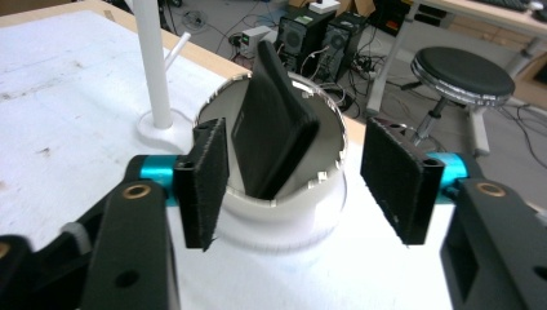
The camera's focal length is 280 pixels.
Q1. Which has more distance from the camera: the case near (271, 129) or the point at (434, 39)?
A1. point at (434, 39)

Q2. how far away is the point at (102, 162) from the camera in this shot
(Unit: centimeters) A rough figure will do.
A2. 30

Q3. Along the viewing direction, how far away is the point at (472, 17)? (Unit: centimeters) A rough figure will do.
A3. 106

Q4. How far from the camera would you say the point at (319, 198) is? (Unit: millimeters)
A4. 216

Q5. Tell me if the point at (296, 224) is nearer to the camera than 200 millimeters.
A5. No.

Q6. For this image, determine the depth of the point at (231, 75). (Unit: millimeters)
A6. 479

